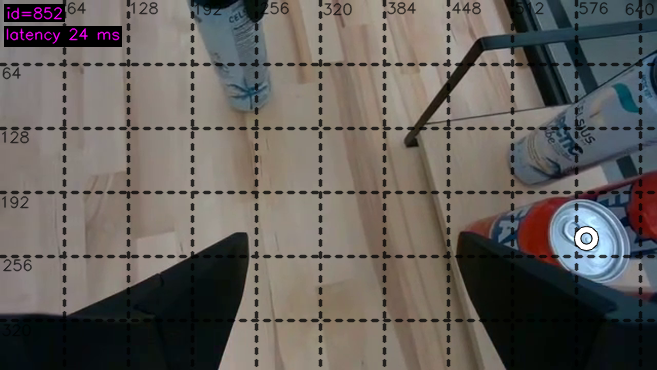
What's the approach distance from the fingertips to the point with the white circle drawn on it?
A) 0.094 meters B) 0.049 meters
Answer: A
